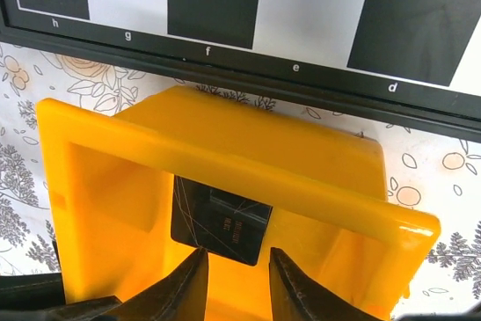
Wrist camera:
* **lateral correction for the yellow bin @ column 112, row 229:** left
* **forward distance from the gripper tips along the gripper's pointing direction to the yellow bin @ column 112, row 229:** 1 cm
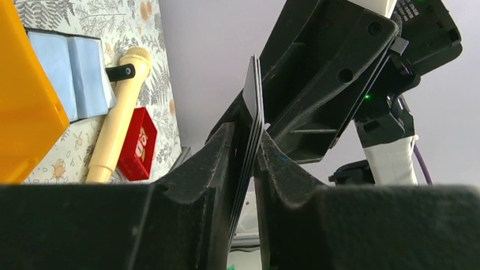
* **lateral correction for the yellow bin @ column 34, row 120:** left
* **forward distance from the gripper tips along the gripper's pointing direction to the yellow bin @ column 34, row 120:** 4 cm
